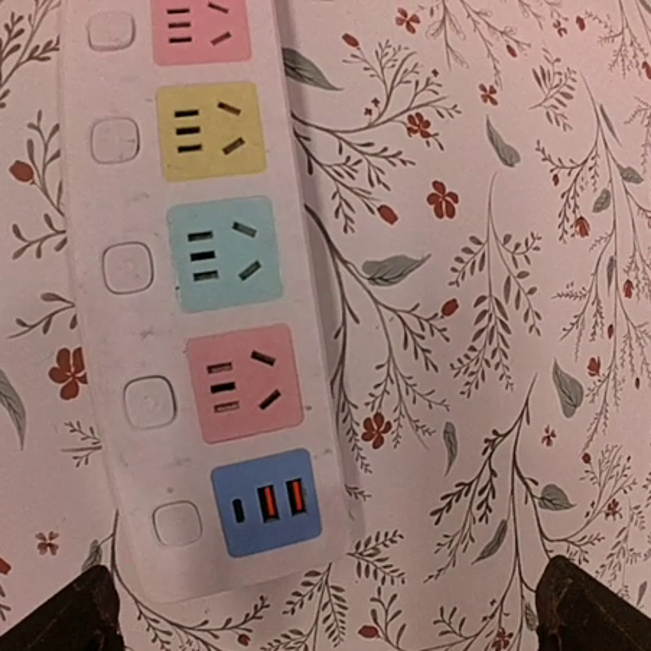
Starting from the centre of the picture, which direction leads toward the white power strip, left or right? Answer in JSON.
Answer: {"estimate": "left"}
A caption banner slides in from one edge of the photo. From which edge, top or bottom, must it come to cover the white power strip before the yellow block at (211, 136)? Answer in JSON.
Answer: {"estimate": "bottom"}
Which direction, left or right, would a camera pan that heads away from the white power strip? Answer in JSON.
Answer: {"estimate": "right"}
